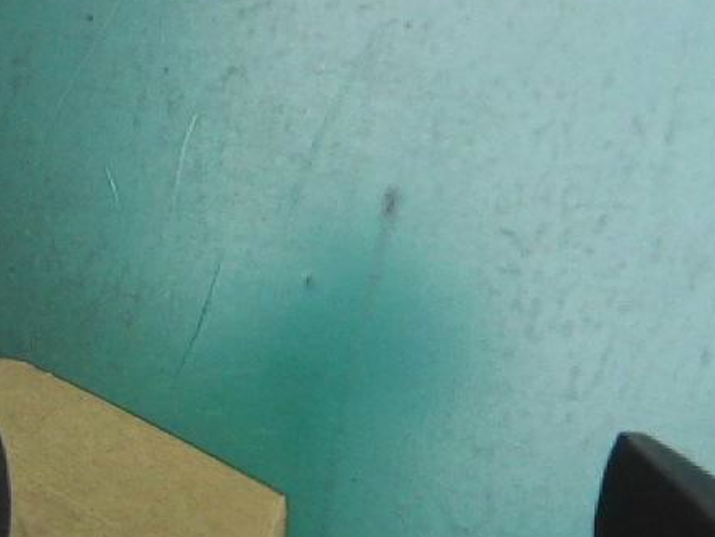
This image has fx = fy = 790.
deeper of the spot at column 58, row 426 and the spot at column 169, row 140: the spot at column 169, row 140
the spot at column 694, row 0 depth: 26 cm
straight-line distance the spot at column 694, row 0 to the spot at column 28, row 367: 25 cm
Distance (the spot at column 476, row 180, the spot at column 333, row 196): 5 cm
